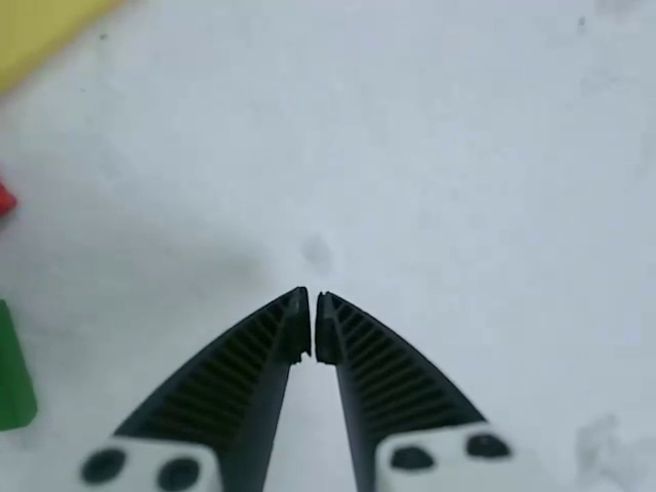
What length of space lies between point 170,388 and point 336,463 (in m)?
0.087

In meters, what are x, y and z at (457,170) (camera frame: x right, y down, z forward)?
(0.038, -0.024, 0.148)

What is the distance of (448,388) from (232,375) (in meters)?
0.045

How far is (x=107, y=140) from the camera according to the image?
0.126 meters

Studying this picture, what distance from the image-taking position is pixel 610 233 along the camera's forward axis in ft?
0.540

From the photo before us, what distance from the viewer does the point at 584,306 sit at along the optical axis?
0.168 metres

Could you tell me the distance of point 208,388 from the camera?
0.093m

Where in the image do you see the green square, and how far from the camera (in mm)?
(13, 364), 127 mm

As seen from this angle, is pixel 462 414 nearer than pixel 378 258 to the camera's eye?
Yes

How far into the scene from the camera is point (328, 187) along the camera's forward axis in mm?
141

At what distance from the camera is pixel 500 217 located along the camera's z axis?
15.4 cm

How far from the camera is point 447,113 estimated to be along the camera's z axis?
144 mm

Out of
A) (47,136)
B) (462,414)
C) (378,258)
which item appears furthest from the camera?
(378,258)

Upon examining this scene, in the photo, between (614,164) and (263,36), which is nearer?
(263,36)

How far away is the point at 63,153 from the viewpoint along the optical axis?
124mm

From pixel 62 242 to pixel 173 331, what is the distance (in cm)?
3.9

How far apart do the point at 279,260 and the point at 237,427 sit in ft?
0.208

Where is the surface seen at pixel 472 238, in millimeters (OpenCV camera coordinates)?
(44, -3, 154)
